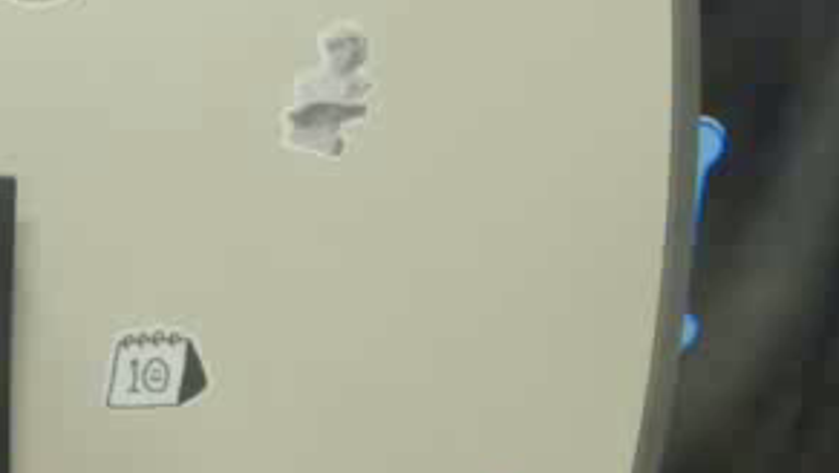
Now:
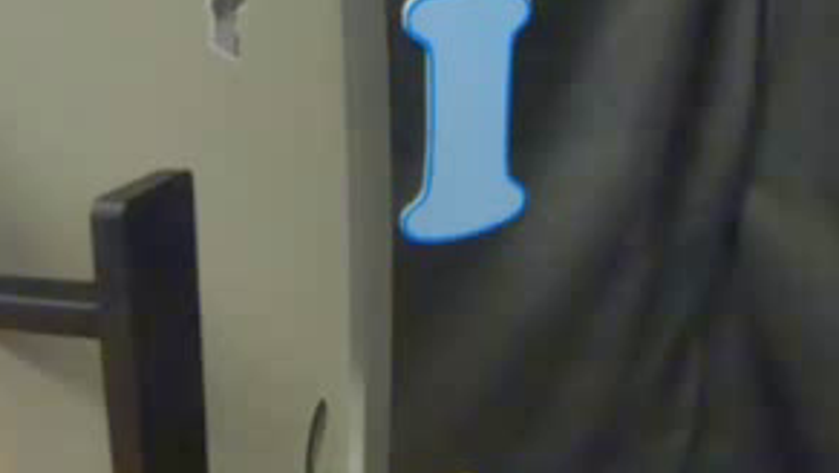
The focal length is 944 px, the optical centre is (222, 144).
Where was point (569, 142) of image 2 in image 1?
[745, 278]
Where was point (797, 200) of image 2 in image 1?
out of view
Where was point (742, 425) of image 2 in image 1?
out of view
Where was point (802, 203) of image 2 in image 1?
out of view
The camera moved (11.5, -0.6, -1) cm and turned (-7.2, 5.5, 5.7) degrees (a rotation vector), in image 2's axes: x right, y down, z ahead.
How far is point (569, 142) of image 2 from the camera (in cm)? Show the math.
Same point in image 1: (745, 278)
Lens distortion: too large to triangulate
Estimated depth ≈ 104.2 cm
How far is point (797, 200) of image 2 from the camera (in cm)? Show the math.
Same point in image 1: out of view, so can't triangulate
Estimated depth ≈ 105.3 cm
